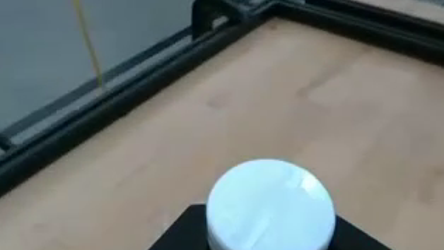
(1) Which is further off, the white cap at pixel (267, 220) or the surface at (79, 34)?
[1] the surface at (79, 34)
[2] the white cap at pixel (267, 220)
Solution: 1
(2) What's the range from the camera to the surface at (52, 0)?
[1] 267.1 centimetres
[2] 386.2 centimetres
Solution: 1
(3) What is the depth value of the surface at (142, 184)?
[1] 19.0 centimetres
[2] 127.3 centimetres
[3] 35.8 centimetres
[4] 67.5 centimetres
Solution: 3
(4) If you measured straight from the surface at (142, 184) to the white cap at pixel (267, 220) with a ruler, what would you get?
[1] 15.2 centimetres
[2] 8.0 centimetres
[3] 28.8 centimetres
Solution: 3
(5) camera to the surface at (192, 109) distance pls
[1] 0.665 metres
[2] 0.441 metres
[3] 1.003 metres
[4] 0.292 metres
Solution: 2
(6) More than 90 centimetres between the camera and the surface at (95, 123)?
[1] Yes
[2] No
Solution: 2
